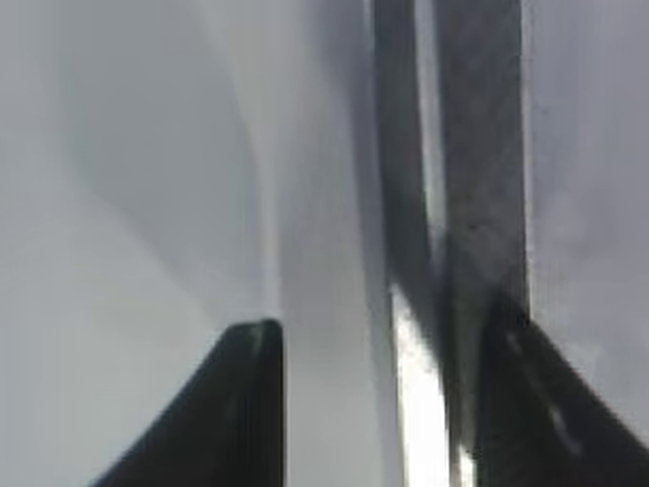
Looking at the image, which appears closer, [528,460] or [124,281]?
[528,460]

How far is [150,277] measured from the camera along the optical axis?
0.419ft

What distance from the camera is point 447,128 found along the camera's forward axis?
11.7 cm

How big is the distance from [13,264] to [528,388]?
0.06 metres

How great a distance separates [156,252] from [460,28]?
0.04m

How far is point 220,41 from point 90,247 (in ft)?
0.10

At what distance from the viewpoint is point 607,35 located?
11.2 cm

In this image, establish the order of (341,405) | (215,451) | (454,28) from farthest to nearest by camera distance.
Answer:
1. (341,405)
2. (454,28)
3. (215,451)

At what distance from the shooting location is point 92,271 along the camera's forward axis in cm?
12.8

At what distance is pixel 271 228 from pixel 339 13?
0.03 meters

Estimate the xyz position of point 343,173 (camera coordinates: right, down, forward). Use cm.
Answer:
(0.2, -0.8, 12.0)

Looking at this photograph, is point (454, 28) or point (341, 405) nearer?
point (454, 28)

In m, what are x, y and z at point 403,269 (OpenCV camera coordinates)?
(0.009, 0.003, 0.126)

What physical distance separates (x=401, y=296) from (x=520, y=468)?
3.4 cm

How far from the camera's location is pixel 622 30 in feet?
0.37

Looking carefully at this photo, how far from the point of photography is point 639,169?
0.12 meters

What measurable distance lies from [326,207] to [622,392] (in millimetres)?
45

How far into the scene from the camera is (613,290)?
12.7cm

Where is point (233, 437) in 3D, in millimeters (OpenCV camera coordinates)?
(-8, 16, 93)

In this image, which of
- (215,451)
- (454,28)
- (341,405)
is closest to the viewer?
(215,451)

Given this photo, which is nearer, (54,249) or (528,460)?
(528,460)

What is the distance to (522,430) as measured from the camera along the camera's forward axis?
0.10m

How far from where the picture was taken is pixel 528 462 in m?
0.09
